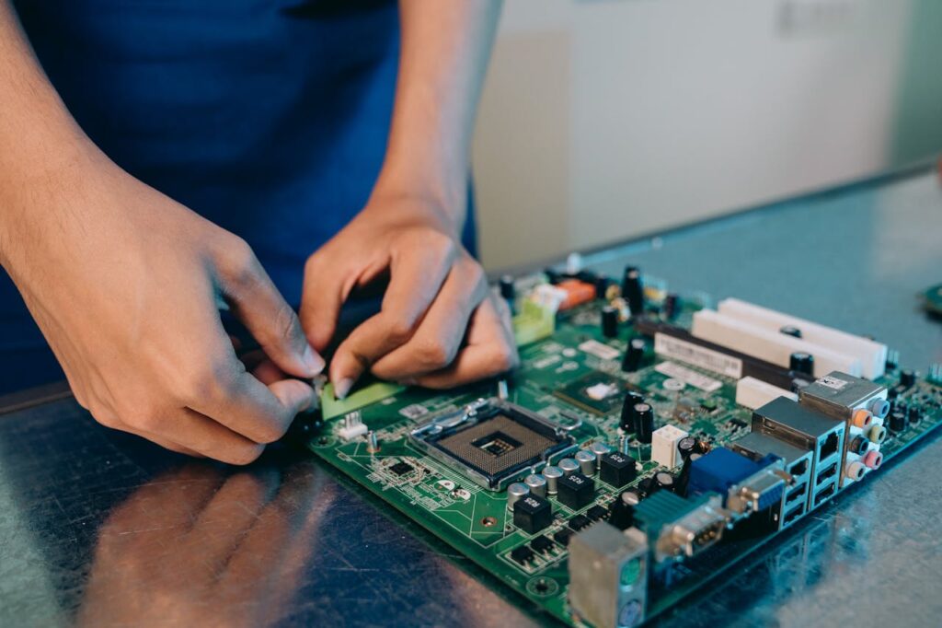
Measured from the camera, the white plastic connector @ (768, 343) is 52.4 centimetres away.
